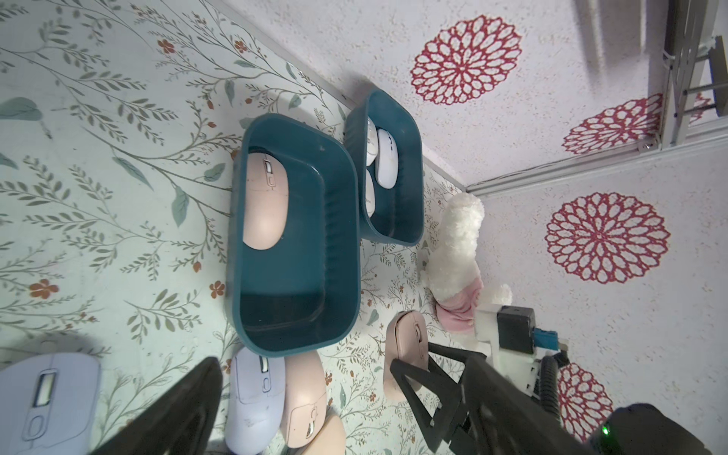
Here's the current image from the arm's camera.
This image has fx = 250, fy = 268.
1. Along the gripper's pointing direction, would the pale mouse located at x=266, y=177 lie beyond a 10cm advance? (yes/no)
Yes.
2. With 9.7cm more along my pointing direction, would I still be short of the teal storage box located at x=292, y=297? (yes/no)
Yes.
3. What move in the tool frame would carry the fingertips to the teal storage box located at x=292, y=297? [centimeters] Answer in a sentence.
It's 7.3cm to the left, 14.6cm down and 20.1cm forward in the gripper's frame.
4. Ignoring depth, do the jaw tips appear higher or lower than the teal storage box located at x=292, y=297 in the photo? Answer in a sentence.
The jaw tips are lower in the photo.
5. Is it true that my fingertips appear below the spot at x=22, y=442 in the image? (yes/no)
No.
